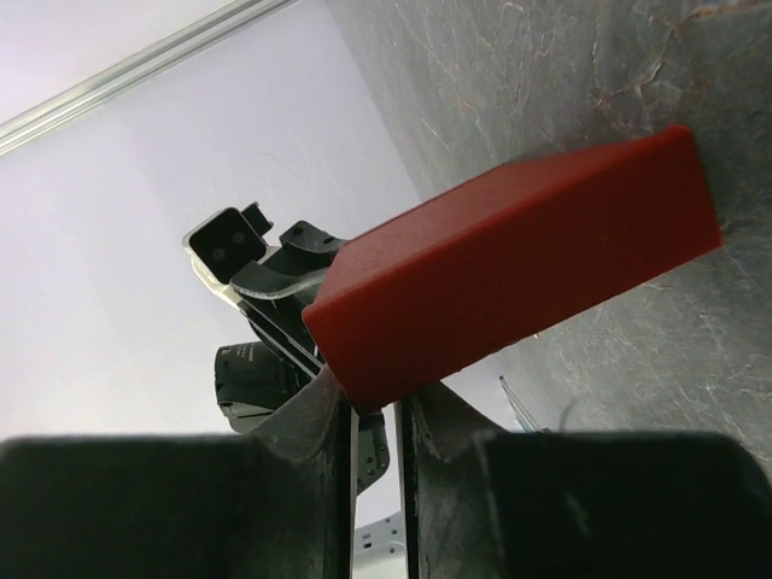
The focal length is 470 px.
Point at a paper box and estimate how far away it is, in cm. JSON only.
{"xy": [519, 259], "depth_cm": 9.4}
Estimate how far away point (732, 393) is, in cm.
11.1
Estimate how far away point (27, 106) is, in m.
0.779
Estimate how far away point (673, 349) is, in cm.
13.1
